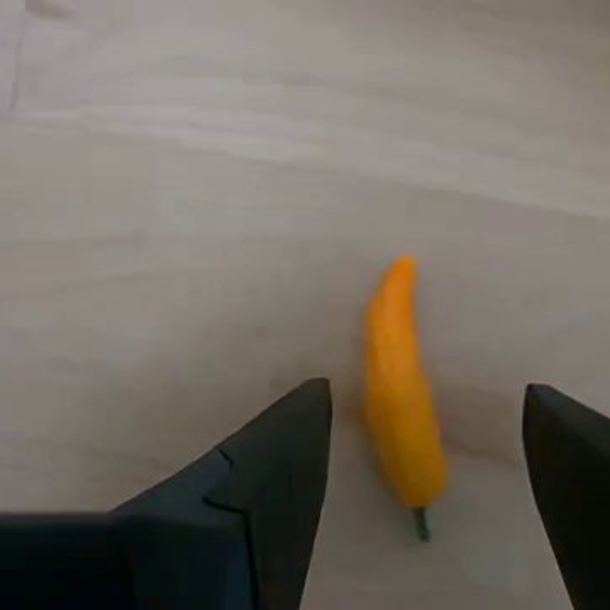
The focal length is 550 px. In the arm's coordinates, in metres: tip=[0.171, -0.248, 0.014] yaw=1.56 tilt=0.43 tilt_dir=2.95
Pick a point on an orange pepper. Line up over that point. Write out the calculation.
Orange pepper: at (404, 390)
Going straight down, the gripper lands at: (427, 397)
Error right in the image ≈ -0.005 m
Error up in the image ≈ 0.002 m
Image right, in the arm's axes = (cos(yaw), sin(yaw)) = (cos(1.56), sin(1.56)) = (0.011, 1.000)
Image up, in the arm's axes = (-sin(yaw), cos(yaw)) = (-1.000, 0.011)
Move = error right × image right + error up × image up = -0.005 × (0.011, 1.000) + 0.002 × (-1.000, 0.011) = (-0.002, -0.005) m
New position = tip + move = (0.171, -0.248) + (-0.002, -0.005) = (0.169, -0.253) m
Length of the move = √((-0.002)² + (-0.005)²) = 0.005 m
Lined up to begin with (within 0.02 m)? 0.005 < 0.02, so yes
